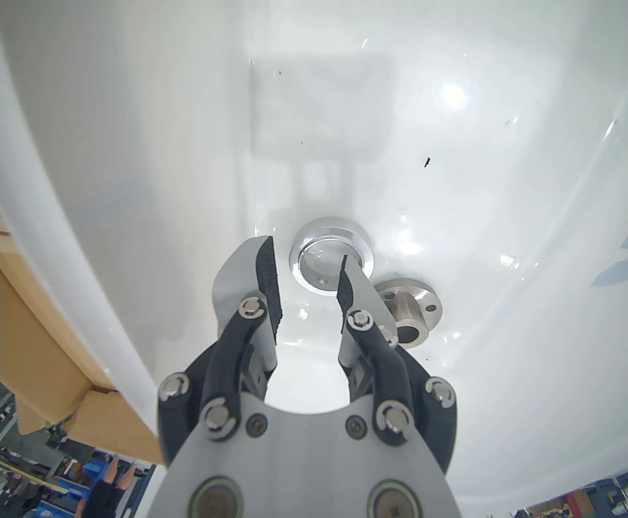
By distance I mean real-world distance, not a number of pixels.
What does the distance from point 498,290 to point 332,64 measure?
0.17m

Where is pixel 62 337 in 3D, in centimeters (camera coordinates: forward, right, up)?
(25.3, -28.3, -8.8)

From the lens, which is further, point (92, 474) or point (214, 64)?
point (92, 474)

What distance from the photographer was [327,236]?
0.13 meters

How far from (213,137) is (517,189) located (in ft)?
0.52

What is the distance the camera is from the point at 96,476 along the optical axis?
3.54 metres

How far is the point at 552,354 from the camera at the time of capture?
0.18m

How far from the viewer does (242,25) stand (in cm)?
9.1

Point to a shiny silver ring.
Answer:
(331, 245)

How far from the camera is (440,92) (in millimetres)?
97

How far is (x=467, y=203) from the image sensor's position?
12.2cm

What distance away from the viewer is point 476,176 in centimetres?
11.4

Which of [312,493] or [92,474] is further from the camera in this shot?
[92,474]

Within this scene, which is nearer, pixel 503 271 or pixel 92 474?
pixel 503 271

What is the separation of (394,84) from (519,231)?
106 millimetres

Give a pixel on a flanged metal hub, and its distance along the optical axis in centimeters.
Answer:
[409, 309], 14.4 centimeters

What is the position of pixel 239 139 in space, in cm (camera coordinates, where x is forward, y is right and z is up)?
(11.7, -3.3, 6.2)

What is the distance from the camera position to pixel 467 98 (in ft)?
0.32

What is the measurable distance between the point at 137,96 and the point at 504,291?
0.24m
